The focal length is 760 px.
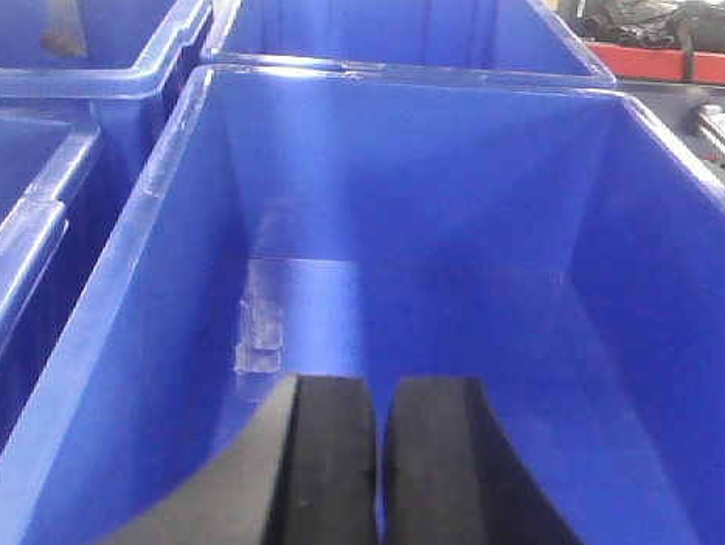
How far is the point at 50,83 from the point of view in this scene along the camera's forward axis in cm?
48.7

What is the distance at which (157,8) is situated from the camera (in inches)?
30.94

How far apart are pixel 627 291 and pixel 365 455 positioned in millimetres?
500

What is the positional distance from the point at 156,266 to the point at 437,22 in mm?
766

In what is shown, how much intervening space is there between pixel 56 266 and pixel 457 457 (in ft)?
1.162

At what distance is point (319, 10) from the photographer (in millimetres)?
1036

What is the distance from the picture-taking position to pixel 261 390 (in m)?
0.524

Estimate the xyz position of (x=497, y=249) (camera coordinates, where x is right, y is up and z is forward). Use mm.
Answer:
(118, 21, 672)

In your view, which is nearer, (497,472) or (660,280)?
(497,472)

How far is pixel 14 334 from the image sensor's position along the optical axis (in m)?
0.349

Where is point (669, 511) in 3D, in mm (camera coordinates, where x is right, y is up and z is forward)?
(182, -142, 465)

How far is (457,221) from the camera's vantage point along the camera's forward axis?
2.155 ft

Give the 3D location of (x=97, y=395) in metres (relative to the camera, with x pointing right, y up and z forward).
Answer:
(-0.101, -0.047, 0.294)

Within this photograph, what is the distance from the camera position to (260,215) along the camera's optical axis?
646mm

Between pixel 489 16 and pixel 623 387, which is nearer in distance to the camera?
pixel 623 387

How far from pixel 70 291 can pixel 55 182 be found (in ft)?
0.205

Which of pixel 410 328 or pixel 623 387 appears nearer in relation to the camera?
pixel 623 387

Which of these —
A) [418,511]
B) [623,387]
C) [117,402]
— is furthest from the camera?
[623,387]

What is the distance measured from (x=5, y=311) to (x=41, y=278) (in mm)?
57

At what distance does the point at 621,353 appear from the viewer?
564mm

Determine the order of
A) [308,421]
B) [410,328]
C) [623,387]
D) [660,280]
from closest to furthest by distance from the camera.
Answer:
1. [308,421]
2. [660,280]
3. [623,387]
4. [410,328]

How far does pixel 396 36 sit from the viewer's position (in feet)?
3.448

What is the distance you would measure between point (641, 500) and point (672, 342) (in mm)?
100
